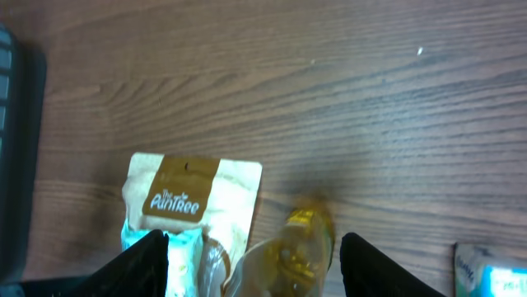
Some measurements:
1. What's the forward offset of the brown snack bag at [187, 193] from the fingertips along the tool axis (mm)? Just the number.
144
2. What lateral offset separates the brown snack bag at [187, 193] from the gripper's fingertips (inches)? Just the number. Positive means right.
-2.9
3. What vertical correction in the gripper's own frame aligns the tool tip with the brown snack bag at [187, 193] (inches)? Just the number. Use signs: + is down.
3.0
